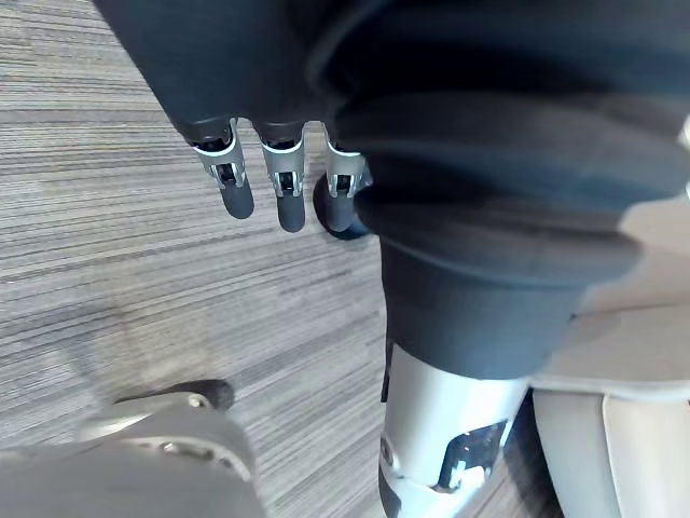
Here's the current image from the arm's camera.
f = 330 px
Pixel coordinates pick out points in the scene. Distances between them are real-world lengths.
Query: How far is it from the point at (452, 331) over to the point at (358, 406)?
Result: about 68.2 cm
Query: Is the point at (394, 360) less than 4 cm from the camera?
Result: no
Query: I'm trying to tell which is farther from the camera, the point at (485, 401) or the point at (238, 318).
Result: the point at (238, 318)
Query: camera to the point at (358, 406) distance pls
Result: about 68.8 cm
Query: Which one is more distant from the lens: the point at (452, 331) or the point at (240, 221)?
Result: the point at (240, 221)
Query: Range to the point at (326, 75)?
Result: about 6.1 cm
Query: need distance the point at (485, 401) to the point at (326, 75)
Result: about 7.3 cm
